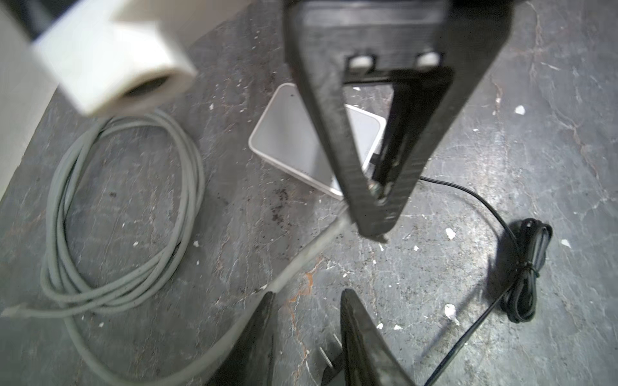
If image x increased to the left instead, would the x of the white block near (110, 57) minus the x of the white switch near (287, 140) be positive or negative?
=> positive
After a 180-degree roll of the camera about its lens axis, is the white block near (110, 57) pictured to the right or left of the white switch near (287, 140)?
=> right
